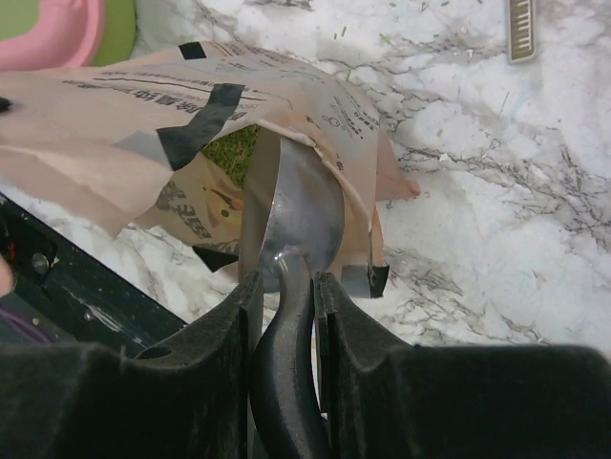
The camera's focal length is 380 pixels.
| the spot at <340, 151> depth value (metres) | 0.190 |
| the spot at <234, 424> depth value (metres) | 0.083 |
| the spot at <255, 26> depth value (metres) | 0.378 |
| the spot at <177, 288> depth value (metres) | 0.462 |
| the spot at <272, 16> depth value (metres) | 0.371 |
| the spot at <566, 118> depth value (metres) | 0.311 |
